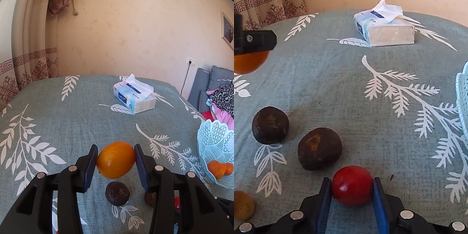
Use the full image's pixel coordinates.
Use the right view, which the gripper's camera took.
- How wide does the red round fruit near (x=352, y=185) measure?
- Probably around 2.8 cm.
- How much distance separates the camera from the red round fruit near (x=352, y=185)?
- It's 10.8 cm away.
- Distance of the small yellow-brown fruit near (x=239, y=204) from the lens?
- Somewhere near 11.2 cm.
